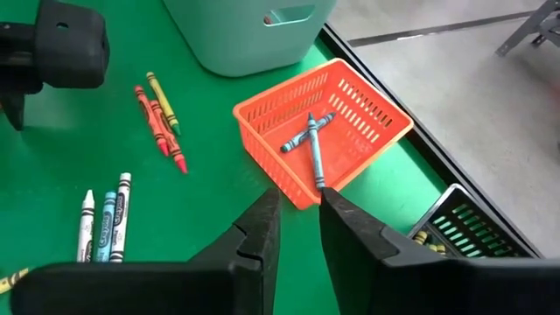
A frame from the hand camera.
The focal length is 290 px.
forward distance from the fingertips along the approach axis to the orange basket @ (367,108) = 22 cm
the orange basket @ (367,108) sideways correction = 9 cm right
